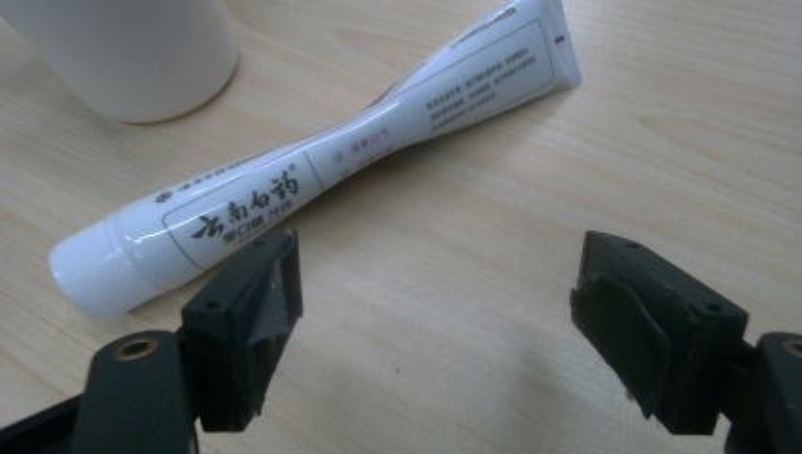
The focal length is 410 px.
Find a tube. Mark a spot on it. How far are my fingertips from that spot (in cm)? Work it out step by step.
Where the fingertips would meet: pixel (432, 250), depth ≈ 11.2 cm
Tube: pixel (505, 63), depth ≈ 15.0 cm
Forward = object depth - fingertip depth = 15.0 - 11.2 = 3.8 cm
Right of the fingertips ≈ 3.0 cm
Down from the fingertips ≈ -6.6 cm
Straight-line distance = sqrt(forward^2 + right^2 + down^2) = sqrt(3.8^2 + 3.0^2 + (-6.6)^2) = 8.2 cm
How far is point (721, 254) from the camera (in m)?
0.136
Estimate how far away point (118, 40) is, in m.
0.144
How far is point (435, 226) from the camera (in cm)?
14.6
